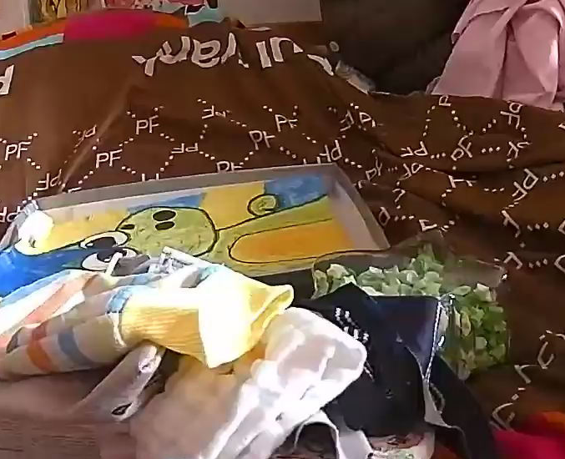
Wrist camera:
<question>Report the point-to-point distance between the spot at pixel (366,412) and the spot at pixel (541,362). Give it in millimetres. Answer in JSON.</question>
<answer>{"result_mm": 150}</answer>
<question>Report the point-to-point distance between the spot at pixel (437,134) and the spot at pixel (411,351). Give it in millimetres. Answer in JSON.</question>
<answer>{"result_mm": 462}</answer>
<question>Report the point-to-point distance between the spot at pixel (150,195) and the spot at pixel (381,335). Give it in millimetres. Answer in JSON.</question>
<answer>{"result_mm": 459}</answer>
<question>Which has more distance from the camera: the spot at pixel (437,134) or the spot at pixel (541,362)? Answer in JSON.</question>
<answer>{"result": "spot at pixel (437,134)"}</answer>
